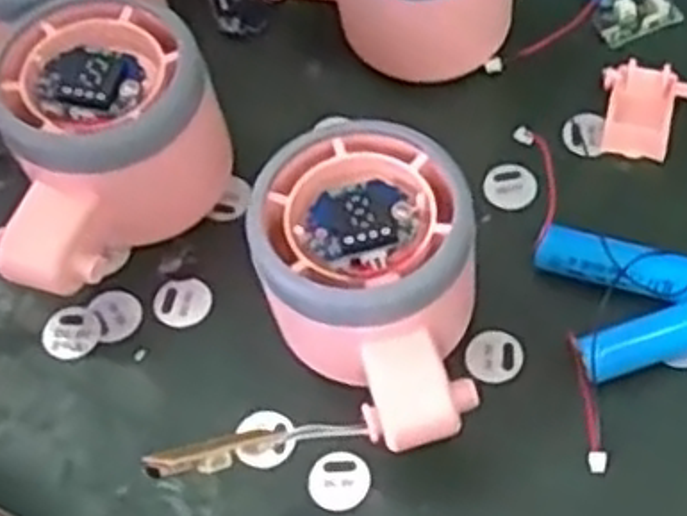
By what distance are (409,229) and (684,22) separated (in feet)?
0.505

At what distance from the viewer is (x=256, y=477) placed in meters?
0.299

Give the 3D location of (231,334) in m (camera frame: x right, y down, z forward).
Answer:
(-0.033, 0.023, 0.324)

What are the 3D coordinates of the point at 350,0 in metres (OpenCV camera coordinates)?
(0.003, -0.084, 0.357)

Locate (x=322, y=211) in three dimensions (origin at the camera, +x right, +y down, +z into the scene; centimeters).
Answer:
(-0.5, -1.2, 28.3)

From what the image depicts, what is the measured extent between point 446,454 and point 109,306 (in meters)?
0.111

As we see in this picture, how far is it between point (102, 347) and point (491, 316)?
0.115 m

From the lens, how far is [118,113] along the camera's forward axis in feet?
1.004

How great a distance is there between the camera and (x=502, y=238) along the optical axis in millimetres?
332

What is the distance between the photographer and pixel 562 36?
0.360 meters

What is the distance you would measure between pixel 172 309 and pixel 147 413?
32 mm

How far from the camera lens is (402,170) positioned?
29.2cm

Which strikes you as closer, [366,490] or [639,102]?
[366,490]

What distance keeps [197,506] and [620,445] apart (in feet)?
0.387

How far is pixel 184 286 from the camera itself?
0.331 metres

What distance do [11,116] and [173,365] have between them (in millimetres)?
81

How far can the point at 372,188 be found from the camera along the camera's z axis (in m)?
0.284

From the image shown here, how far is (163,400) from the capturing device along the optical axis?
31.7 centimetres

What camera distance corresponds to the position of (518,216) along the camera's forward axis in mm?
335
